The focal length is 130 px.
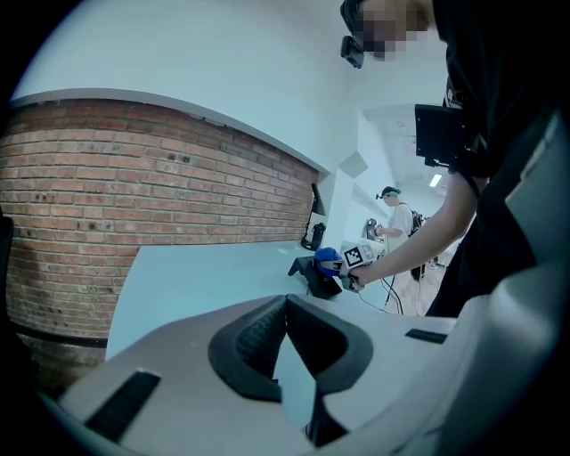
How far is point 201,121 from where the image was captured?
0.521 metres

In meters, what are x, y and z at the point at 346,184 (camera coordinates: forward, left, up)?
(1.236, -0.630, 0.419)

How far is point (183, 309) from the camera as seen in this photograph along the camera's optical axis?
27.5 cm

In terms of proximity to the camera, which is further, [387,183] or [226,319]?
[387,183]

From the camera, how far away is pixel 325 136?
952 mm

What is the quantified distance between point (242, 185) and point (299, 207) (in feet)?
1.786

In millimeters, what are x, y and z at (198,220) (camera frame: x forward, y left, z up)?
(650, 460, 33)

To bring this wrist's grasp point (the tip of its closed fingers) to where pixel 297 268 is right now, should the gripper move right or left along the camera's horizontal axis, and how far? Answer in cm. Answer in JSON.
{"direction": "right", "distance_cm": 4.7}

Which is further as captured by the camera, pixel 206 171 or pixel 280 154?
pixel 280 154

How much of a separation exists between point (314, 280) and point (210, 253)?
512mm

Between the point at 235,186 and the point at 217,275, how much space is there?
1.667ft

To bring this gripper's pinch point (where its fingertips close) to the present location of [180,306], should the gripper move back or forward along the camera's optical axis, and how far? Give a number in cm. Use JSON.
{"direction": "forward", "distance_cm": 16.8}

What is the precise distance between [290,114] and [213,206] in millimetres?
734

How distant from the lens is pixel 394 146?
2135 millimetres

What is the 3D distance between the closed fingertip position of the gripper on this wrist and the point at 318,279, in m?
0.433

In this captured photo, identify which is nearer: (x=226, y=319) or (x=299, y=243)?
(x=226, y=319)

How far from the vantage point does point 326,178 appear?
1162 millimetres

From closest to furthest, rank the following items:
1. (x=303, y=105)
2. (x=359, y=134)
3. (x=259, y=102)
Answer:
(x=259, y=102) → (x=303, y=105) → (x=359, y=134)

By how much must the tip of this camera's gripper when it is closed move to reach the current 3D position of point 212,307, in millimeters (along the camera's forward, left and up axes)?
(205, 207, -174)

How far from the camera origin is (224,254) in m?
0.654

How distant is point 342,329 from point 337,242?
55.40 inches

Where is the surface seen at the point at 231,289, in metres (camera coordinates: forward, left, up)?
(0.413, 0.178, -0.212)

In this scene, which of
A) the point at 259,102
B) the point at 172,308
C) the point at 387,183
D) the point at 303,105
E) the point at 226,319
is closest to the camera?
the point at 226,319

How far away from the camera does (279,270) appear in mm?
611

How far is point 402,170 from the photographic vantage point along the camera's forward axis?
289.0cm

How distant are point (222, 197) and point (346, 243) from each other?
5.171ft

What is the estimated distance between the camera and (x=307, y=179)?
1.133m
